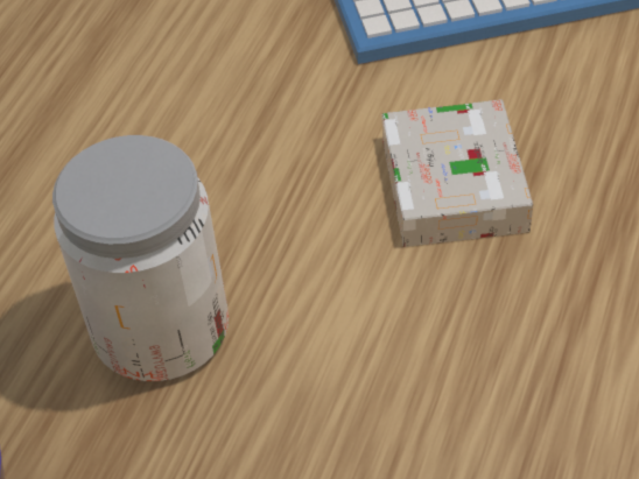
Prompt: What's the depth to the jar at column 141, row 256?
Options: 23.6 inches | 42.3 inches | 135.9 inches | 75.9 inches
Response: 23.6 inches

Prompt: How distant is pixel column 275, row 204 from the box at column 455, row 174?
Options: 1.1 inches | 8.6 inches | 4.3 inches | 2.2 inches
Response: 4.3 inches

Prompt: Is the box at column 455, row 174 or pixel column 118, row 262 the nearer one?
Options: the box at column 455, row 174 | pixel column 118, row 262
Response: pixel column 118, row 262

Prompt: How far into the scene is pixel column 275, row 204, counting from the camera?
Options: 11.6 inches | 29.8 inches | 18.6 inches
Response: 29.8 inches

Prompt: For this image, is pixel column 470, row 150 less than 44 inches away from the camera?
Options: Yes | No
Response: Yes

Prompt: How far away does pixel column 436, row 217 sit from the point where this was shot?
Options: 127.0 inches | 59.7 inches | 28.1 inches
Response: 28.1 inches

